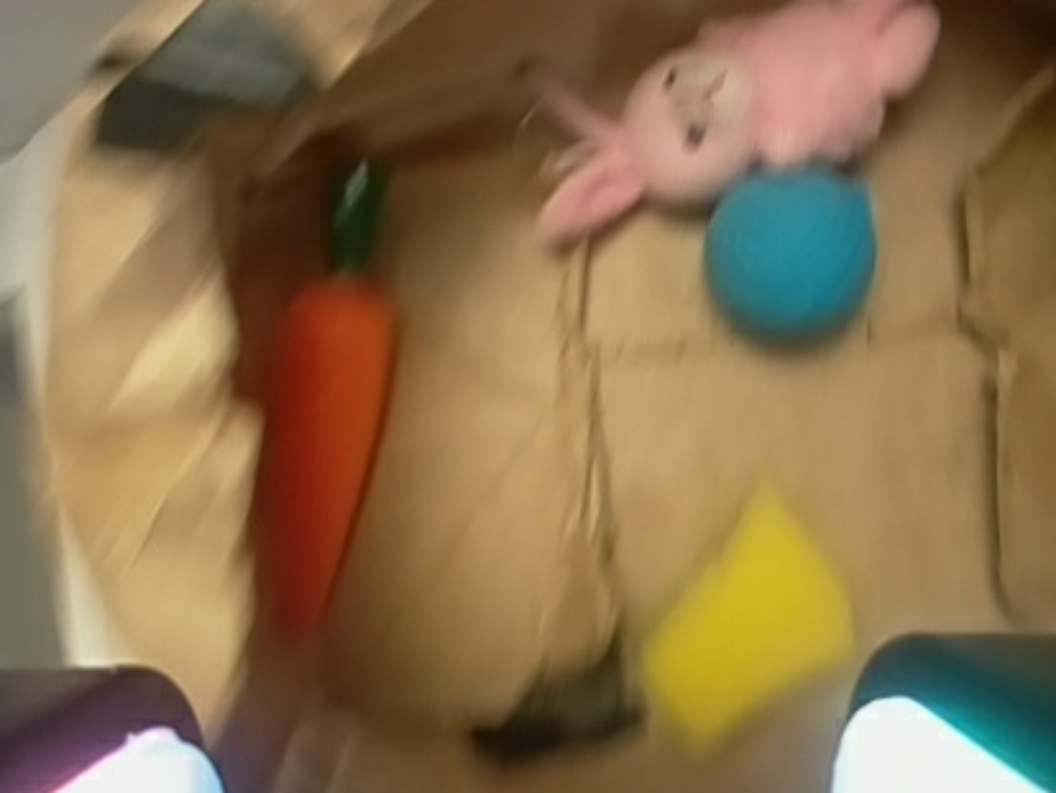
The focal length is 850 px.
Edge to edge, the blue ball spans 0.04 metres.
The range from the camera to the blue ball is 0.19 metres.
